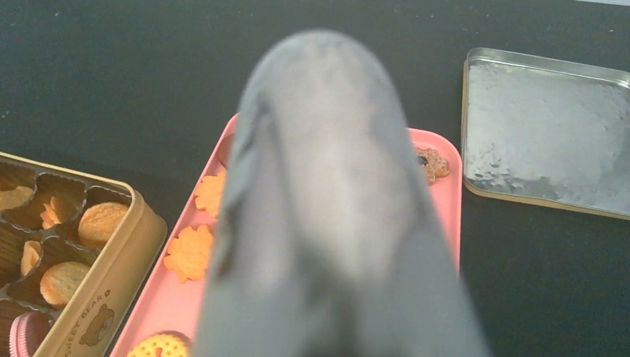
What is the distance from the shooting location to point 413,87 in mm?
366

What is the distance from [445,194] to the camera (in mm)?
289

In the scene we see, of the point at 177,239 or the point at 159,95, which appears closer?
the point at 177,239

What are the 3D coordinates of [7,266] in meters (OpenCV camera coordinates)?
(-0.213, 0.061, 0.235)

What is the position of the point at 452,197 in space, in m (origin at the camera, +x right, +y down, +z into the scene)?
(0.116, 0.016, 0.285)

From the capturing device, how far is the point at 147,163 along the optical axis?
1.048ft

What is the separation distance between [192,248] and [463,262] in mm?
207

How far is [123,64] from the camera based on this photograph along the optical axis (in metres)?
0.40

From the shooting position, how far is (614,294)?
0.798ft

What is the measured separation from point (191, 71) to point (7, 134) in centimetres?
19.3

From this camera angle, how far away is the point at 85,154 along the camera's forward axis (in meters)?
0.33

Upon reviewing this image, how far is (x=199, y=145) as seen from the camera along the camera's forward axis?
13.00 inches

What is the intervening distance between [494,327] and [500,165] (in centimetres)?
14.1

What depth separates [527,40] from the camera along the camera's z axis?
40.6 centimetres

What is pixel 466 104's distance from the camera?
13.44 inches

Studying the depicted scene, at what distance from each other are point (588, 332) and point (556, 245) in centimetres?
6.3

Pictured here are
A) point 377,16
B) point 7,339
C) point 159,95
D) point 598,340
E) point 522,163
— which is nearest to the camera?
point 7,339

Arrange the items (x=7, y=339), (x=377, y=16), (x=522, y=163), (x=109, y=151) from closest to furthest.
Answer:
(x=7, y=339) < (x=522, y=163) < (x=109, y=151) < (x=377, y=16)

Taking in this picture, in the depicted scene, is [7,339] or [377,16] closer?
[7,339]

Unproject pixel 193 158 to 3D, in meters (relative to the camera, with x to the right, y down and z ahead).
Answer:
(-0.114, -0.019, 0.322)

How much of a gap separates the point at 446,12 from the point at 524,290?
358 mm

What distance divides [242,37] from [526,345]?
42.0 cm

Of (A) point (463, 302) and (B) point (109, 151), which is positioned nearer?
(A) point (463, 302)
